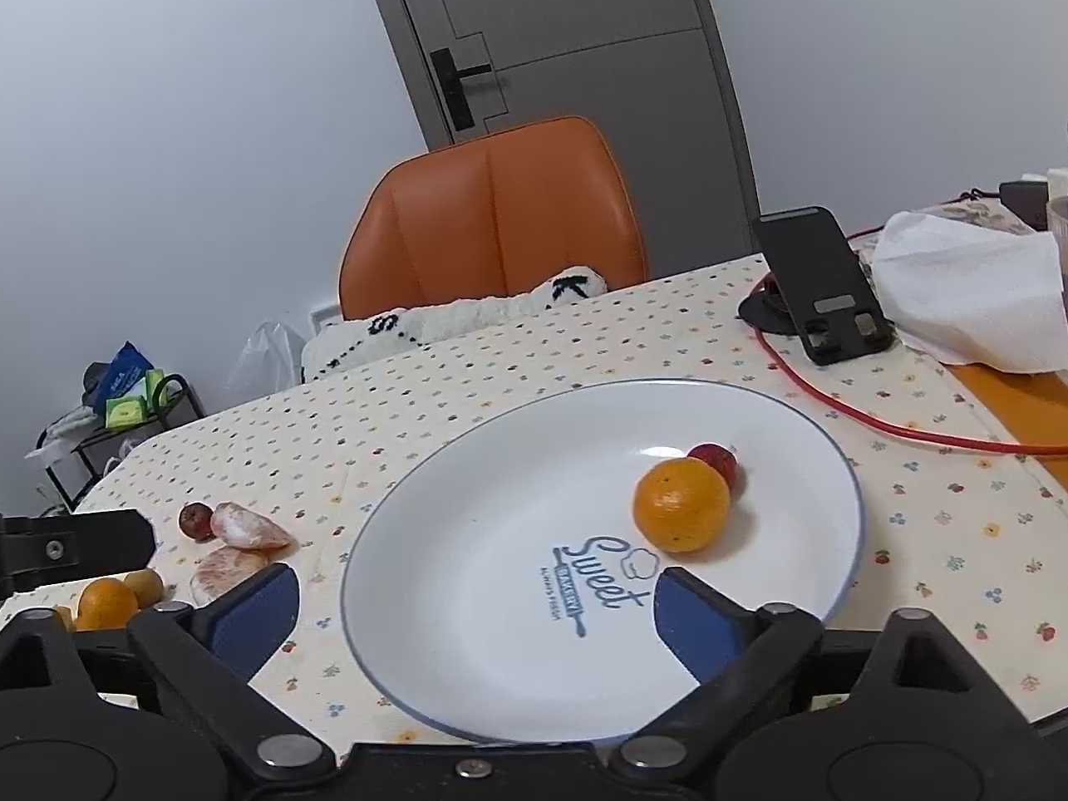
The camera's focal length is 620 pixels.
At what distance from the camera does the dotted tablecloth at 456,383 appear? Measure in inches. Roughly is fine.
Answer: approx. 19 in
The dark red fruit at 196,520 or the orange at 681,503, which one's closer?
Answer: the orange
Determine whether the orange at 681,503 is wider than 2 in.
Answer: no
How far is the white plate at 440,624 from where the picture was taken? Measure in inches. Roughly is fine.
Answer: approx. 10 in
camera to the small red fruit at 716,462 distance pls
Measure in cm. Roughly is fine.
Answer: approx. 25 cm
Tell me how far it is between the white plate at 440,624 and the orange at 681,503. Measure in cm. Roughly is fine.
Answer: approx. 11 cm
